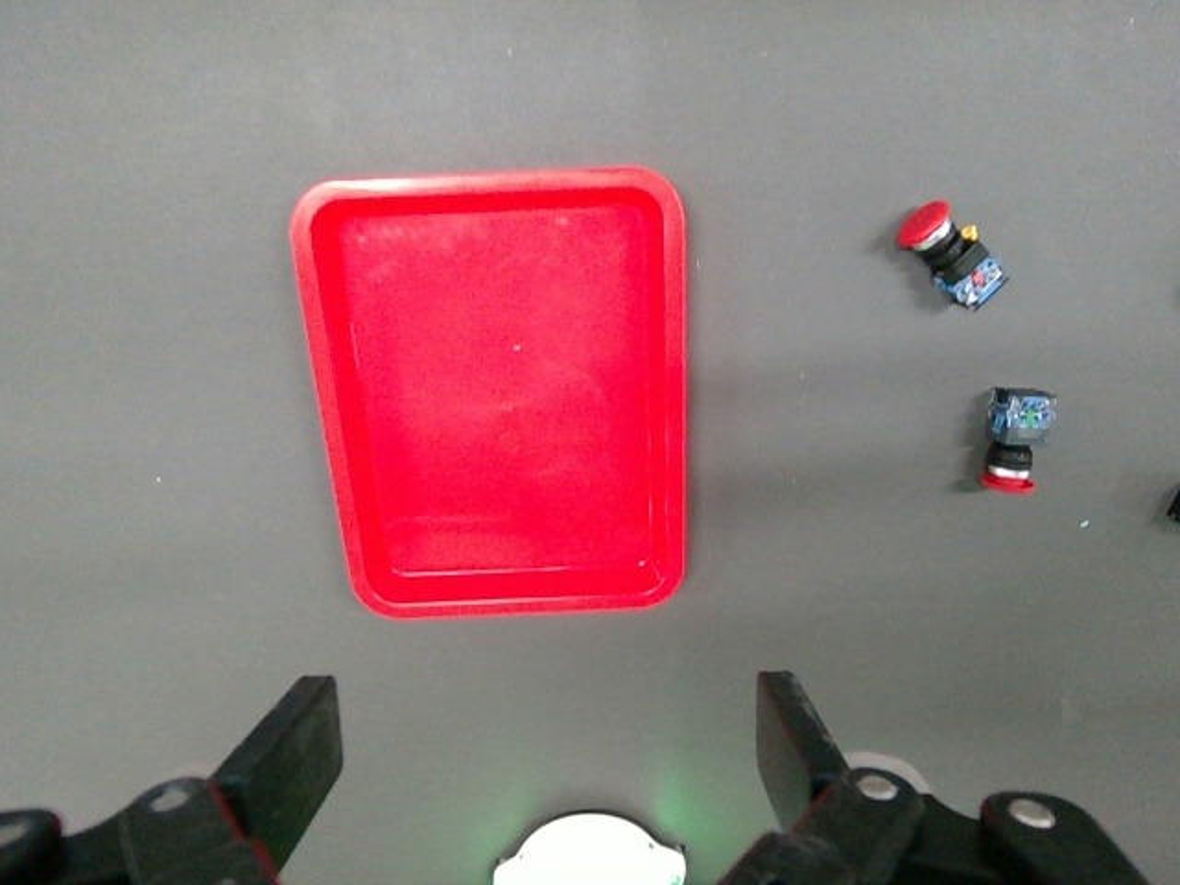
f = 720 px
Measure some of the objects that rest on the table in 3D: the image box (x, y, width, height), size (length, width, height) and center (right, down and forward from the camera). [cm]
- small toy figure: [981, 387, 75, 107], [7.8, 3.8, 3.2], [32.5, -0.4, 54.3] cm
- red plastic tray: [291, 168, 395, 450], [32.9, 26.2, 2.4], [-6.4, -2.4, 53.4] cm

